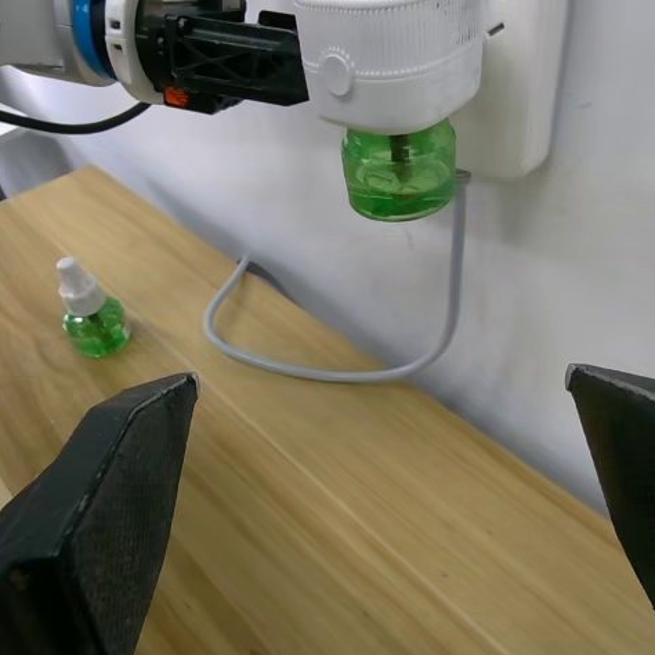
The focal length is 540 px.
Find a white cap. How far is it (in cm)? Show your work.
Pixel: (82, 296)
Endpoints: (63, 257), (92, 314)
Span in the image = √((92 - 63)² + (314 - 257)²) = 64 px
Actual span ≈ 4.4 cm
Depth = focal length · actual span / span in the image = 540 · 4.4 / 64 = 37.1 cm
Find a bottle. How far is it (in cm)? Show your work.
Pixel: (94, 324)
Endpoints: (59, 261), (114, 353)
Span in the image = √((114 - 59)² + (353 - 261)²) = 107 px
Actual span ≈ 8.0 cm
Depth = focal length · actual span / span in the image = 540 · 8.0 / 107 = 40.4 cm
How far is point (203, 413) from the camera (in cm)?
37.1
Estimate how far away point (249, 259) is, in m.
0.48
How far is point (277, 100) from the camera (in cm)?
23.3
